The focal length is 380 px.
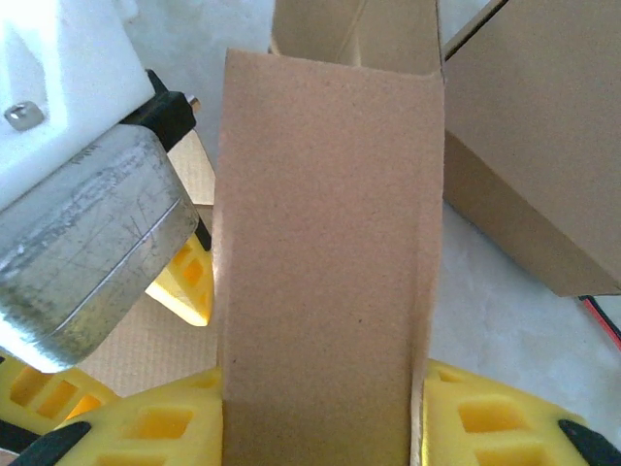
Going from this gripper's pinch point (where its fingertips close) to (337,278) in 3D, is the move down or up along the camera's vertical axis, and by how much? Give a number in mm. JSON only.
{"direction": "up", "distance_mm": 27}

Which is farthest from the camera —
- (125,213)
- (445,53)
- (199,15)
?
(199,15)

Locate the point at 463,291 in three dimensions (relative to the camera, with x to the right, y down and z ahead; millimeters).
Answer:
(95, 34, 237)

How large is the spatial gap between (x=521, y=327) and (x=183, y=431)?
0.230 m

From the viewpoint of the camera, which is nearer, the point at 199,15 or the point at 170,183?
the point at 170,183

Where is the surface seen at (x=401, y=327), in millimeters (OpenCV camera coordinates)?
(18, 18, 78)

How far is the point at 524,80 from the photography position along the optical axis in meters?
0.203

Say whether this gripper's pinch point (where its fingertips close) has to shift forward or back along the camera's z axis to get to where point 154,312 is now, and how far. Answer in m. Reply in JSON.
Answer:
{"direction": "forward", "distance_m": 0.126}

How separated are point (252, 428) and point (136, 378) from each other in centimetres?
17.1

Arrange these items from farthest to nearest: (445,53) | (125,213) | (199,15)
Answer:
1. (199,15)
2. (445,53)
3. (125,213)

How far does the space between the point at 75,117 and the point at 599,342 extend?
298 millimetres

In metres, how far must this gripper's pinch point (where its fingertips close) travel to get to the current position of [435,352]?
0.160

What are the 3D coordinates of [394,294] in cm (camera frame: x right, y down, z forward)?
(1.7, 1.2, 7.8)

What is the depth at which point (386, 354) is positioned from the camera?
0.252 ft

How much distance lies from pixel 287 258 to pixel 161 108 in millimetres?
38

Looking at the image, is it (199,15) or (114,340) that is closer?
(114,340)

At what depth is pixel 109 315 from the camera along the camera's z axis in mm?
73

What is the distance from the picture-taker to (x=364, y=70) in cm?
8.0

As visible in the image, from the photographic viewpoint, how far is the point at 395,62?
0.283 ft

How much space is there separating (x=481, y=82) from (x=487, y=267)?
0.365ft

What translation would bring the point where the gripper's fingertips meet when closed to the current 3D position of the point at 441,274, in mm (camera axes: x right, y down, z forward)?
(81, -12, 144)

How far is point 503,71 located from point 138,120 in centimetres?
20.1

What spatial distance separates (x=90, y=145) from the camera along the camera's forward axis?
65 mm

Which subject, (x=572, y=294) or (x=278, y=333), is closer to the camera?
(x=278, y=333)

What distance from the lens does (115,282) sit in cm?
7.1

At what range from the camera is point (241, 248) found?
0.074m

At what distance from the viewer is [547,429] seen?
6.1 cm
